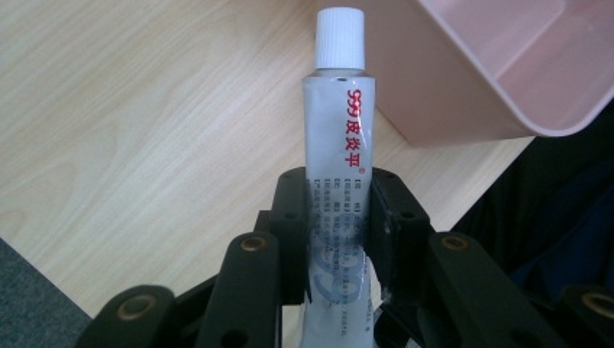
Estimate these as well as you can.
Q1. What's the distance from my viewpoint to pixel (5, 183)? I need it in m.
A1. Depth: 0.226 metres.

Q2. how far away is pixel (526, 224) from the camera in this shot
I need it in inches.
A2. Approximately 14.0 inches.

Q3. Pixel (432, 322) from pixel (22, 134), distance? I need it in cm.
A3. Roughly 29.0 centimetres in a straight line.

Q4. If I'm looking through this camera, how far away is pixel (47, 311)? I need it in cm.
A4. It's about 85.3 centimetres away.

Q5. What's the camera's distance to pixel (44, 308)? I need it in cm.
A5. 85.2 centimetres or so.

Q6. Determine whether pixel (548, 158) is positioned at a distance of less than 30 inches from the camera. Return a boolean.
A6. true

